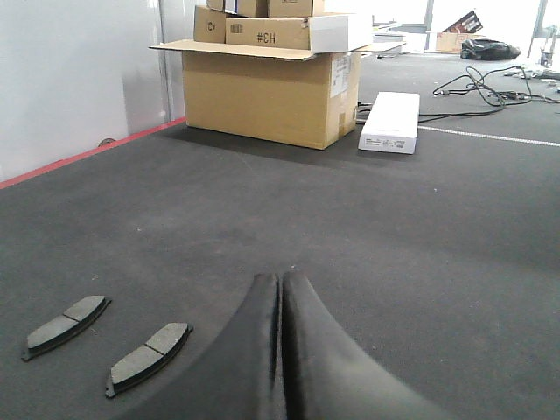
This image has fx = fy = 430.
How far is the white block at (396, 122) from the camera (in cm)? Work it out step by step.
Actual size ~ 13.5 cm
Edge pixels: (367, 120), (416, 124)
Apparent size = sqrt((416 - 367)**2 + (124 - 120)**2) = 49 px
Depth = focal length * actual size / apparent size = 430 * 13.5 / 49 = 118.5 cm
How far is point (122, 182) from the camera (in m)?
0.933
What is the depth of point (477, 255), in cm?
68.1
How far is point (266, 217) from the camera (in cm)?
78.7
